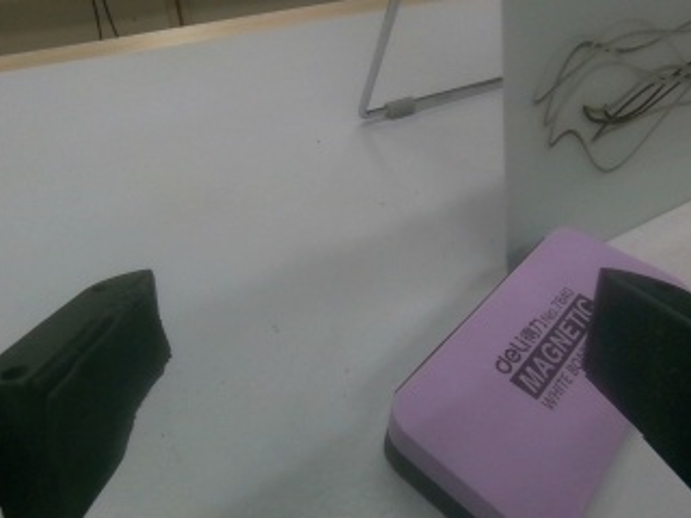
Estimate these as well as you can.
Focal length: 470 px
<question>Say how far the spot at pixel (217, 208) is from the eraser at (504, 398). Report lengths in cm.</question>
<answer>16 centimeters</answer>
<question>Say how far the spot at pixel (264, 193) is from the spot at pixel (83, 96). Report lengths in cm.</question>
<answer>17 centimeters</answer>
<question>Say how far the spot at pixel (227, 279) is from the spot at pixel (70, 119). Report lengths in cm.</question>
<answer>18 centimeters</answer>
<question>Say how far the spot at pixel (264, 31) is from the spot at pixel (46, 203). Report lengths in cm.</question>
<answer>24 centimeters</answer>
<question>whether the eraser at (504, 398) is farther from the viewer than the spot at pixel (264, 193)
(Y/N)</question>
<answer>N</answer>
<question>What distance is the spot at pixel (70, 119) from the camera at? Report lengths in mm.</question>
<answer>280 millimeters</answer>
